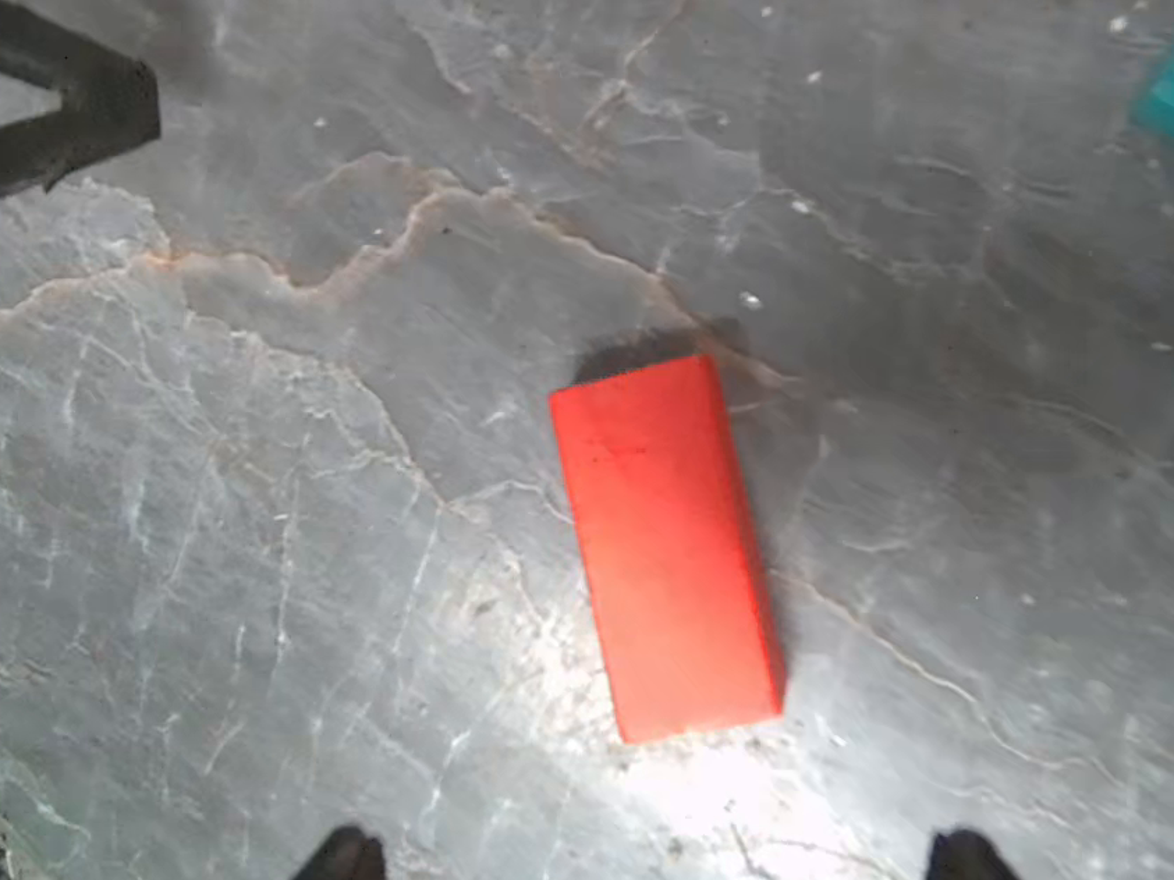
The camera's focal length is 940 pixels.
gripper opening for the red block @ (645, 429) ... 0.030 meters
